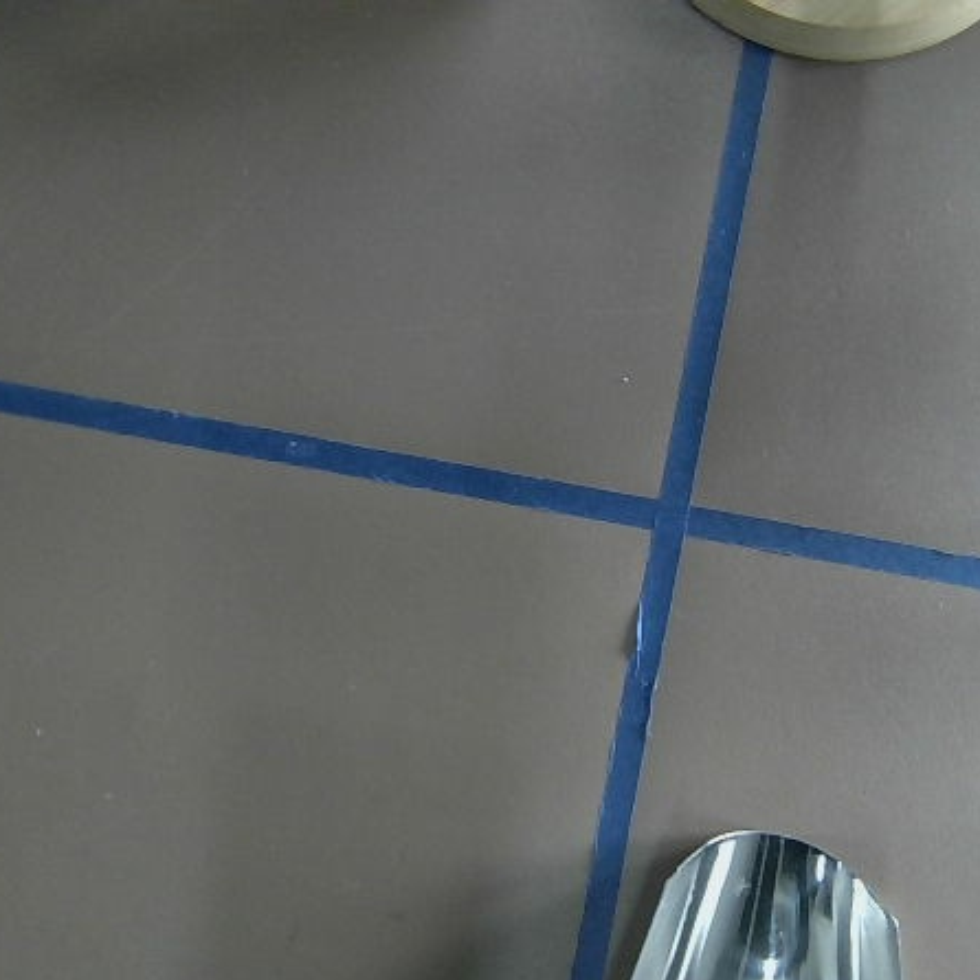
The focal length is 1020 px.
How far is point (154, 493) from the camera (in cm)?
32.0
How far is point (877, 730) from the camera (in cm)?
32.1
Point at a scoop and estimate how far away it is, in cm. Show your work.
Position in the image: (759, 956)
Edges: (642, 942), (897, 942)
Span in pixels = 897 - 642 = 255 px
Physical span ≈ 7.8 cm
Distance = focal length · physical span / span in pixels = 1020 · 7.8 / 255 = 31.2 cm
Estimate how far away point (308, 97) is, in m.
0.328
